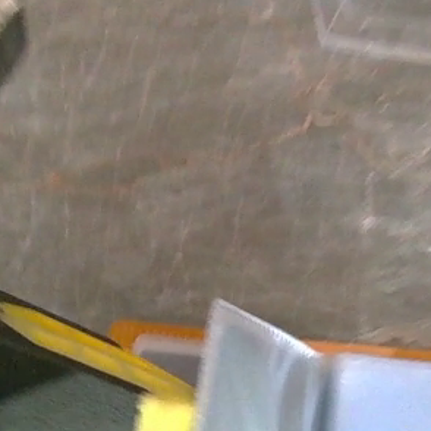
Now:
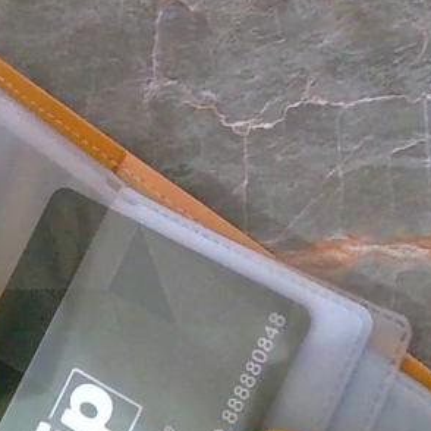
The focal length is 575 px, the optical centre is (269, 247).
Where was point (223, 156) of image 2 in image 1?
[424, 267]
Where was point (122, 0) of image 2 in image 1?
[340, 165]
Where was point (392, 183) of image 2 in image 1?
out of view
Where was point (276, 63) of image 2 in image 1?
out of view
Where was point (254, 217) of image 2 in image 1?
out of view
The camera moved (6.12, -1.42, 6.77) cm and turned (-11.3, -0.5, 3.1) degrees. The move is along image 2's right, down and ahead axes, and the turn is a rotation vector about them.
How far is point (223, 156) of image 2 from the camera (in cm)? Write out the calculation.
Same point in image 1: (424, 267)
Lens distortion: small
Without the rotation = (424, 267) rotated by (11.3, 0.5, -3.1) degrees = (429, 144)
Parallax in x = 429 - 223 = 206 px
Pixels from centre = 429 - 269 = 160 px
Depth = (focal length * move right - pixels from centre * move ahead) / parallax = (575 * 6.12 - 160 * 6.77) / 206 = (3519 - 1083.2) / 206 = 2435.8 / 206 = 11.8 cm
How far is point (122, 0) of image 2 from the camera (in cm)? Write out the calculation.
Same point in image 1: (340, 165)
Lens distortion: small
Without the rotation = (340, 165) rotated by (11.3, 0.5, -3.1) degrees = (341, 40)
Parallax in x = 341 - 122 = 219 px
Pixels from centre = 341 - 269 = 72 px
Depth = (focal length * move right - pixels from centre * move ahead) / parallax = (575 * 6.12 - 72 * 6.77) / 219 = (3519 - 487.44) / 219 = 3031.56 / 219 = 13.8 cm
